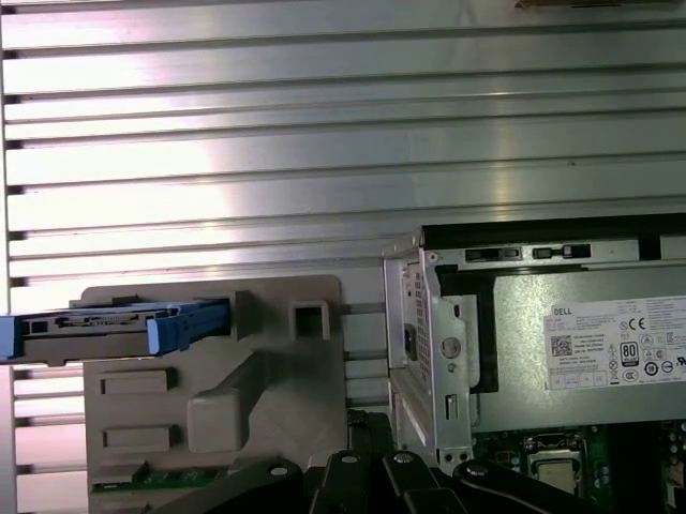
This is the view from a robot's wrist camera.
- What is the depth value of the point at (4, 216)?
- 0.362 metres
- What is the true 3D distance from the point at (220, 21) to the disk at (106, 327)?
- 0.294 metres
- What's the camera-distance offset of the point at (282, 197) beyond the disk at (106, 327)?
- 0.160 metres
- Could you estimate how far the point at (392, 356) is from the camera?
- 0.354 metres
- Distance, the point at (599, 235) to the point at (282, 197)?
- 0.246 metres
